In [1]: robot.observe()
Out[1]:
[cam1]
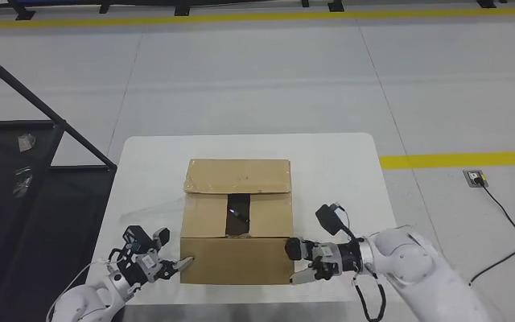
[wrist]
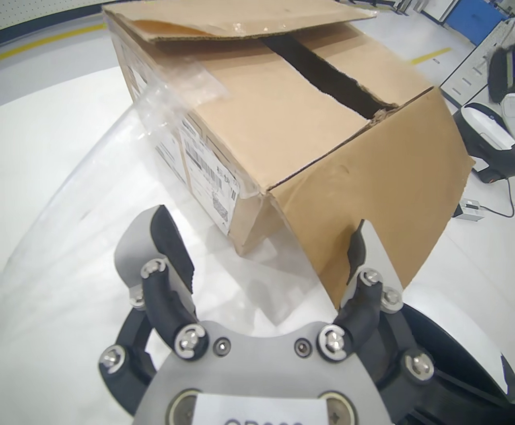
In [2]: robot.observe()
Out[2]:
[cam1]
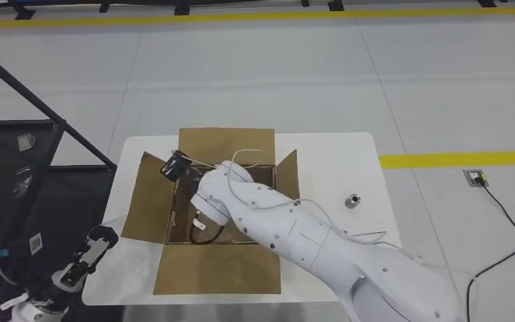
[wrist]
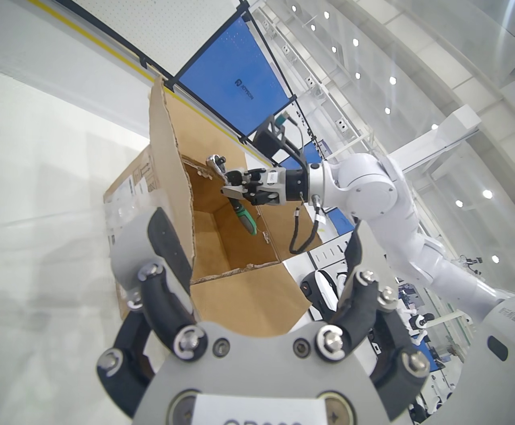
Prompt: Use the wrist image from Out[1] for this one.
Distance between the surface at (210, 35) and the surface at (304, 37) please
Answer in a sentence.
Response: I get 161 millimeters.

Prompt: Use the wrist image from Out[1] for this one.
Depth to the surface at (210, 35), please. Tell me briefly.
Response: Somewhere near 134 millimeters.

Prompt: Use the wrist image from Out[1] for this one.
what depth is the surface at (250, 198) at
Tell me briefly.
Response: Somewhere near 126 millimeters.

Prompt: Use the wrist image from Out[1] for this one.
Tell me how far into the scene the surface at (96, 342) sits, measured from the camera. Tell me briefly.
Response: Around 185 millimeters.

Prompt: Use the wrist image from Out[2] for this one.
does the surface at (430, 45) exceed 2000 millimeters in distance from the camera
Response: yep

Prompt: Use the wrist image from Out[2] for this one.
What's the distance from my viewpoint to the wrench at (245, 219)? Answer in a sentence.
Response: It's about 413 millimeters away.

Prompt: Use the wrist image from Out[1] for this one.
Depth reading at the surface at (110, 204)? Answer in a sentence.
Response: The depth is 246 millimeters.

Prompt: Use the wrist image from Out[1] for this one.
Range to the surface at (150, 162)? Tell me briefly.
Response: About 281 millimeters.

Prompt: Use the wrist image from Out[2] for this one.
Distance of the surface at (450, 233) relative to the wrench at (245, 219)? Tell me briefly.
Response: About 7017 millimeters.

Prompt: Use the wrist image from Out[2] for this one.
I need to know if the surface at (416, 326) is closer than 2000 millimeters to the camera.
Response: nope

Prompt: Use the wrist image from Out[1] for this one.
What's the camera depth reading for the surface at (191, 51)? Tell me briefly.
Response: 145 millimeters or so.

